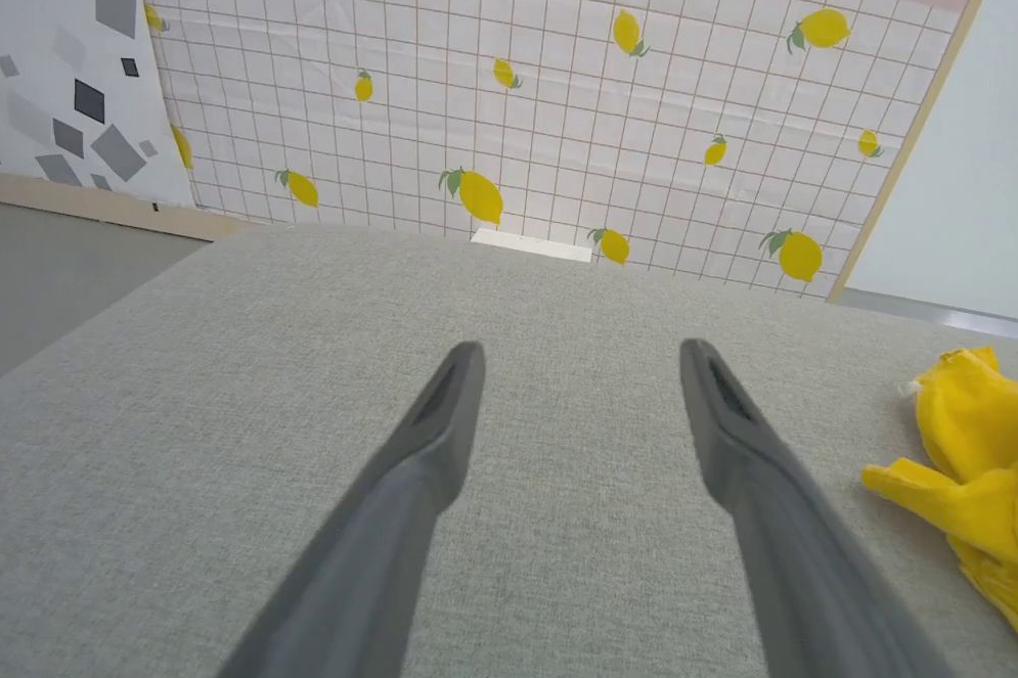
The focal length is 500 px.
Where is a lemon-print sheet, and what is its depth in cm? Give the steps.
Pixel: (648, 116)
Endpoints: (182, 134), (904, 134)
Span in the image = 904 - 182 = 722 px
Real span ≈ 122.6 cm
Distance from the camera = focal length * real span / span in the image = 500 * 122.6 / 722 = 84.9 cm
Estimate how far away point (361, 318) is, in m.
0.298
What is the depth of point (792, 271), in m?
0.903
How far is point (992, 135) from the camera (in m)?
0.899
